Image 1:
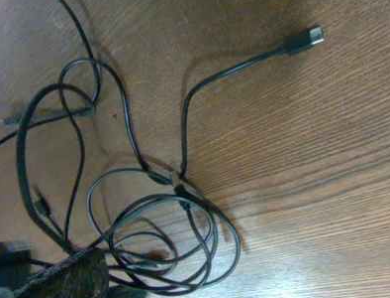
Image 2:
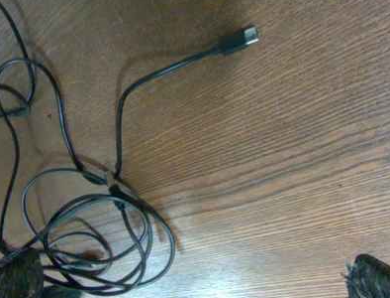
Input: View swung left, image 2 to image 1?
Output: yes
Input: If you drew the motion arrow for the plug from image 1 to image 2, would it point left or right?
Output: left
